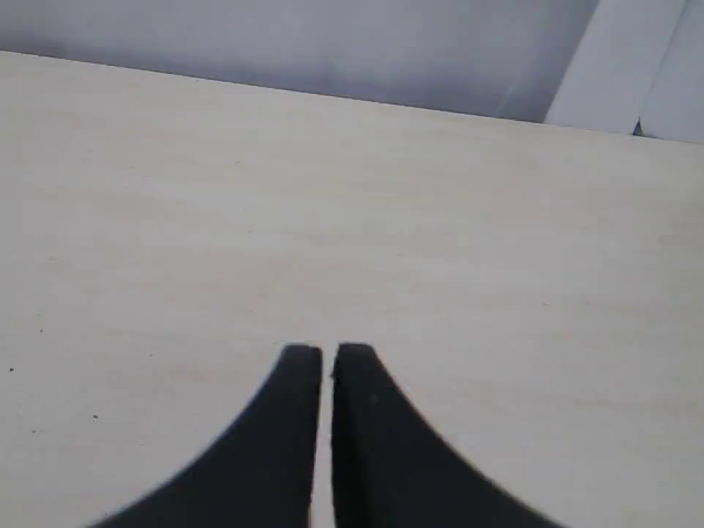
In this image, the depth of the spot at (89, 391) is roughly 0.32 meters.
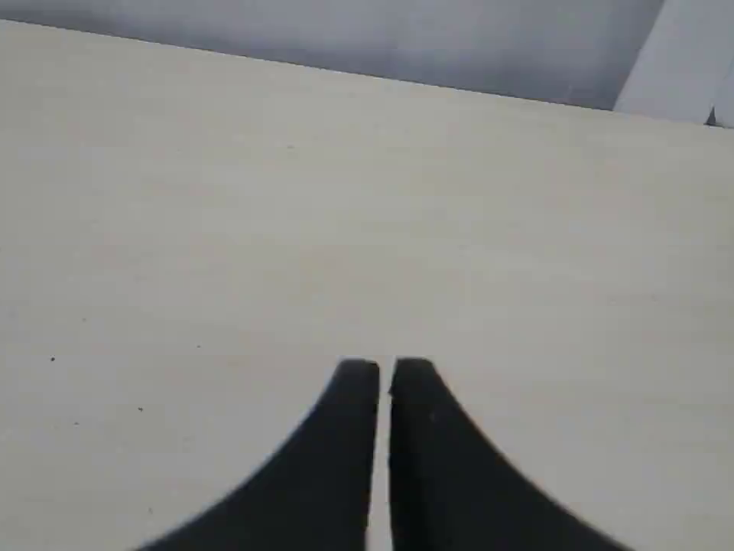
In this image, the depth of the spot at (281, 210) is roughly 0.46 meters.
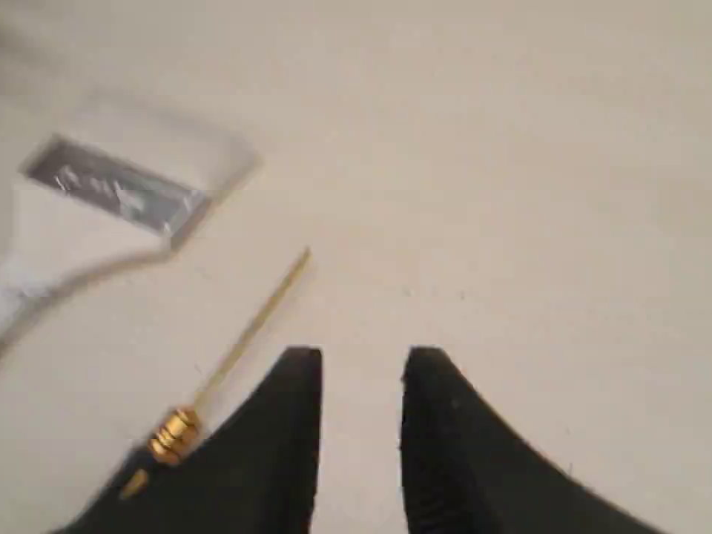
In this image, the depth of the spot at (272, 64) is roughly 0.36 meters.
